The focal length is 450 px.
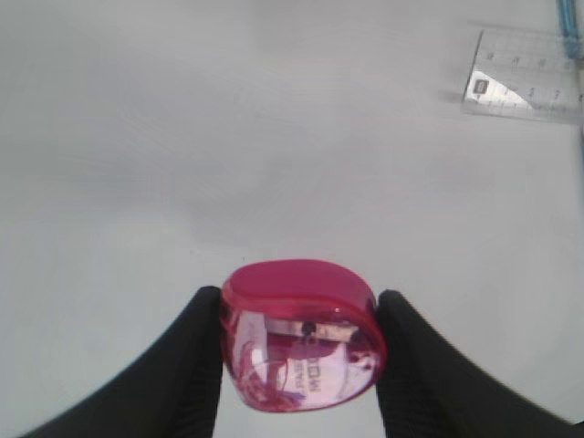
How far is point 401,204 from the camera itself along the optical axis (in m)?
0.194

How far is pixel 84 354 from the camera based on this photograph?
212mm

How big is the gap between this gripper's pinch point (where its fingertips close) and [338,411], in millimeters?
150

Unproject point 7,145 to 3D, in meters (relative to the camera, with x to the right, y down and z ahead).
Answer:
(-0.105, -0.022, 0.168)

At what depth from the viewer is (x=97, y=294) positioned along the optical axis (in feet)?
0.652

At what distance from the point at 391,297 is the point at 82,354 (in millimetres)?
165

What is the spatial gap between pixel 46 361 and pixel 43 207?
0.265 ft

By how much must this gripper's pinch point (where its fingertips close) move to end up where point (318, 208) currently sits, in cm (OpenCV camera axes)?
(0.9, -3.0, 7.1)

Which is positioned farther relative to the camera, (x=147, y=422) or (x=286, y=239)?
(x=286, y=239)

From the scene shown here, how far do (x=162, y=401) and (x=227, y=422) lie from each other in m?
0.190

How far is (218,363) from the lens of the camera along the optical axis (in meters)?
0.101

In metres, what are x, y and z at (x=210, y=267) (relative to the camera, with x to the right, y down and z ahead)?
(-0.036, 0.028, 0.198)

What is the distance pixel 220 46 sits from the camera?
16.0 cm

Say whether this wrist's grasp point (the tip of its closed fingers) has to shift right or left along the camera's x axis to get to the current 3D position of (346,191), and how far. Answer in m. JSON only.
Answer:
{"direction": "right", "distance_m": 0.020}

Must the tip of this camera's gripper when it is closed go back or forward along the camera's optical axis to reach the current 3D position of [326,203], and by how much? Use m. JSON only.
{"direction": "forward", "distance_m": 0.070}

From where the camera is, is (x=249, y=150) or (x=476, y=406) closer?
(x=476, y=406)

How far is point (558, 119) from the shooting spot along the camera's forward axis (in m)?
0.184

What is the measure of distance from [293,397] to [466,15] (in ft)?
0.464

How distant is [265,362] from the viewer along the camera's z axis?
0.348ft

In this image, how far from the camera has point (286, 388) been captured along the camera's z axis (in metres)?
0.108

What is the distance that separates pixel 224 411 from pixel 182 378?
17.8 cm

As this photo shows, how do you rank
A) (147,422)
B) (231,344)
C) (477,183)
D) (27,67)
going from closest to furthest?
(147,422)
(231,344)
(27,67)
(477,183)

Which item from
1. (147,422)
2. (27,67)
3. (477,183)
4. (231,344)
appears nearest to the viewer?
(147,422)

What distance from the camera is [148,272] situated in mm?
196

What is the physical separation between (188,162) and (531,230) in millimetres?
155

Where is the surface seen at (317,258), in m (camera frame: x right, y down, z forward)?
(0.011, 0.025, 0.202)

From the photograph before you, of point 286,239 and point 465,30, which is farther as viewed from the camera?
point 286,239
